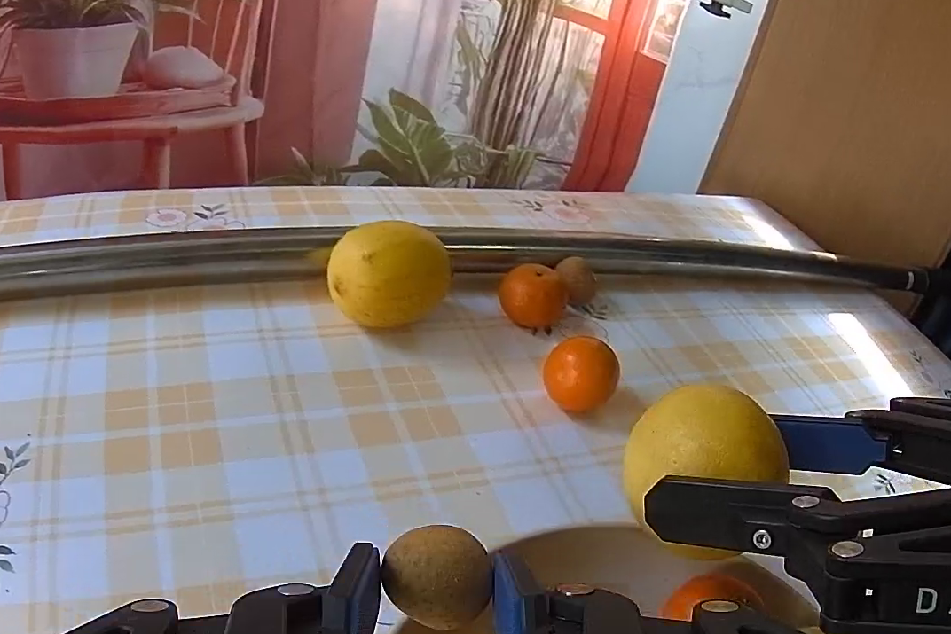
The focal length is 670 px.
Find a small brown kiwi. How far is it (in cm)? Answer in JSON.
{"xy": [436, 573], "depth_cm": 13.1}
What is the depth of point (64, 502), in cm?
22.3
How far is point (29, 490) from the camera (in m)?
0.22
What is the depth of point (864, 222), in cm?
63.2
